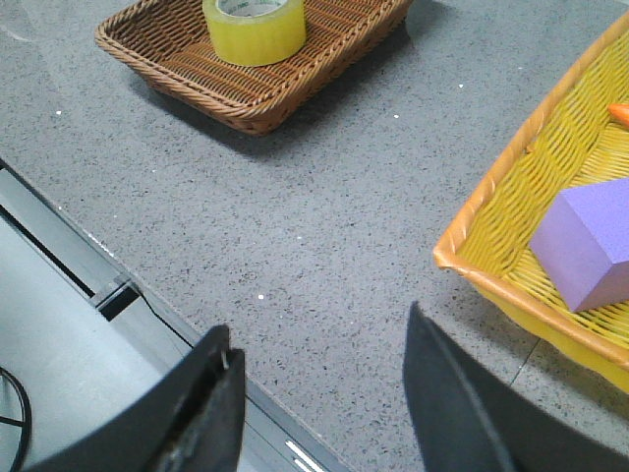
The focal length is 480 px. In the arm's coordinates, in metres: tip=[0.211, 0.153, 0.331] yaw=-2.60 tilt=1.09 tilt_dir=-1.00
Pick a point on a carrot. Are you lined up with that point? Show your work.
Carrot: pixel (619, 110)
Where the gripper would land if lowered straight down: below the picture
Error right in the picture: about 0.265 m
Error up in the picture: about 0.317 m
Picture right, in the arm's axes = (cos(yaw), sin(yaw)) = (cos(-2.60), sin(-2.60)) = (-0.857, -0.516)
Picture up, in the arm's axes = (-sin(yaw), cos(yaw)) = (0.516, -0.857)
Move = error right * picture right + error up * picture up = 0.265 * (-0.857, -0.516) + 0.317 * (0.516, -0.857) = (-0.064, -0.408) m
Target = tip + move = (0.211, 0.153) + (-0.064, -0.408) = (0.147, -0.255) m
Length of the move = sqrt((-0.064)^2 + (-0.408)^2) = 0.413 m
Lined up (within 0.02 m)? 0.413 >= 0.02, so no
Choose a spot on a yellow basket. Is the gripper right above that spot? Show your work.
Yellow basket: pixel (568, 145)
Where the gripper would land if lowered straight down: below the picture
Error right in the picture: about 0.205 m
Error up in the picture: about 0.272 m
Picture right, in the arm's axes = (cos(yaw), sin(yaw)) = (cos(-2.60), sin(-2.60)) = (-0.857, -0.516)
Picture up, in the arm's axes = (-sin(yaw), cos(yaw)) = (0.516, -0.857)
Move = error right * picture right + error up * picture up = 0.205 * (-0.857, -0.516) + 0.272 * (0.516, -0.857) = (-0.035, -0.339) m
Target = tip + move = (0.211, 0.153) + (-0.035, -0.339) = (0.176, -0.186) m
Length of the move = sqrt((-0.035)^2 + (-0.339)^2) = 0.341 m
Lined up (within 0.02 m)? 0.341 >= 0.02, so no
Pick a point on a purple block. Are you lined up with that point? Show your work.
Purple block: pixel (580, 243)
Where the gripper would land if lowered straight down: below the picture
Error right in the picture: about 0.158 m
Error up in the picture: about 0.142 m
Picture right, in the arm's axes = (cos(yaw), sin(yaw)) = (cos(-2.60), sin(-2.60)) = (-0.857, -0.516)
Picture up, in the arm's axes = (-sin(yaw), cos(yaw)) = (0.516, -0.857)
Move = error right * picture right + error up * picture up = 0.158 * (-0.857, -0.516) + 0.142 * (0.516, -0.857) = (-0.062, -0.203) m
Target = tip + move = (0.211, 0.153) + (-0.062, -0.203) = (0.149, -0.050) m
Length of the move = sqrt((-0.062)^2 + (-0.203)^2) = 0.212 m
Lined up (within 0.02 m)? 0.212 >= 0.02, so no
